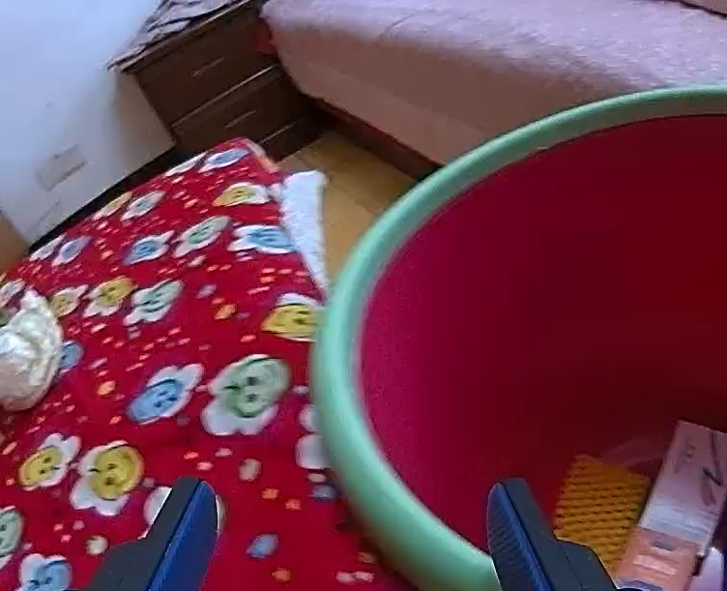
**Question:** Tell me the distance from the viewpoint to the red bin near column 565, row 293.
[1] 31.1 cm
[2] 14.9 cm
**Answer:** 1

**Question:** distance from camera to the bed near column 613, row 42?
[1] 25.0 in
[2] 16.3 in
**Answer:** 1

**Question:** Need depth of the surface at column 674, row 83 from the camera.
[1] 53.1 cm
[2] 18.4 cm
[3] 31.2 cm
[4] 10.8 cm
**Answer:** 1

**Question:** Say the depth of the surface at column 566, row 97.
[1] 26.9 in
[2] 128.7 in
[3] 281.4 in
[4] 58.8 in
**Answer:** 1

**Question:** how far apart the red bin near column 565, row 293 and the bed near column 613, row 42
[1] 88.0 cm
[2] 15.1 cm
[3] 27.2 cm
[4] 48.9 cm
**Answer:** 4

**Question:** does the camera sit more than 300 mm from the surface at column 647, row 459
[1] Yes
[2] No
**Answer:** 1

